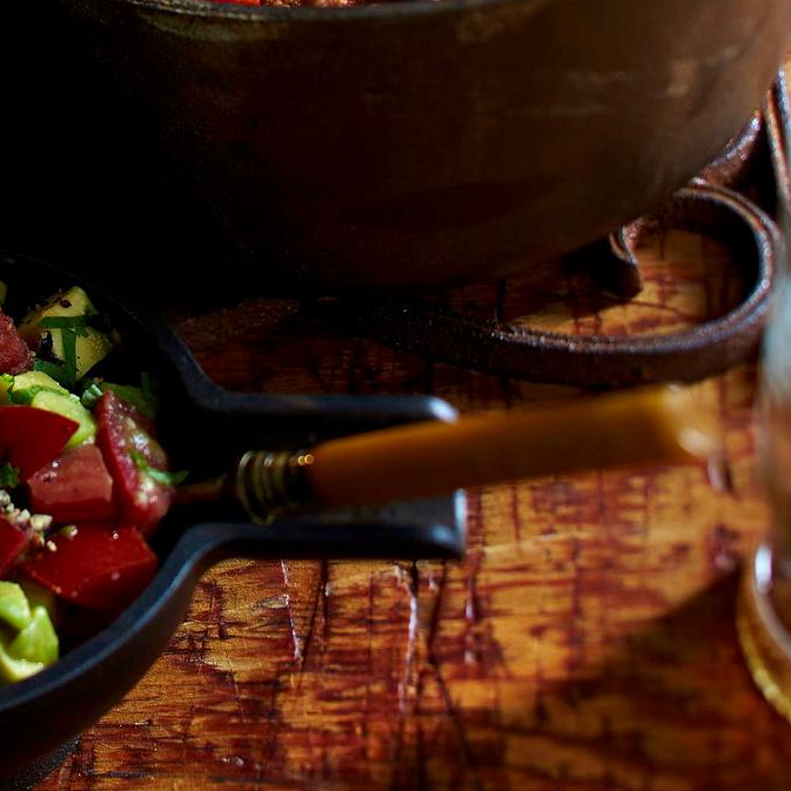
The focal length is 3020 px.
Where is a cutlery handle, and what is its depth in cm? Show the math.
Location: (482, 450)
Edge pixels: (239, 489), (709, 421)
Span in the image = √((709 − 239)² + (489 − 421)²) = 475 px
Real span ≈ 9.5 cm
Distance from the camera = focal length × real span / span in the image = 3020 × 9.5 / 475 = 60.4 cm
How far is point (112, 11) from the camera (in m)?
0.681
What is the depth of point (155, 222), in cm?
73.1
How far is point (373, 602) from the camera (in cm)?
70.7
